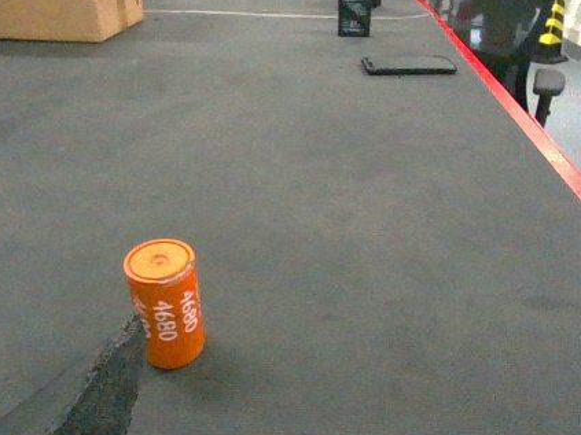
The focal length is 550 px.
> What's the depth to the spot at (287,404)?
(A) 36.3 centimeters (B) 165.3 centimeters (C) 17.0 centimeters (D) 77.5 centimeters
(A)
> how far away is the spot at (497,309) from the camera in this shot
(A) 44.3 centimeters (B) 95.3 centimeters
(A)
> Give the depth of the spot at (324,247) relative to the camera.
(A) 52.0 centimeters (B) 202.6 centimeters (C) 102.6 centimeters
(A)
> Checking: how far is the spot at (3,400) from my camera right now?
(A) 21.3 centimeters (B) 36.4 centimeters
(B)
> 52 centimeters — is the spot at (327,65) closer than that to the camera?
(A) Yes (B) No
(B)
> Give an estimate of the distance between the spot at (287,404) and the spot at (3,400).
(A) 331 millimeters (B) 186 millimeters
(B)
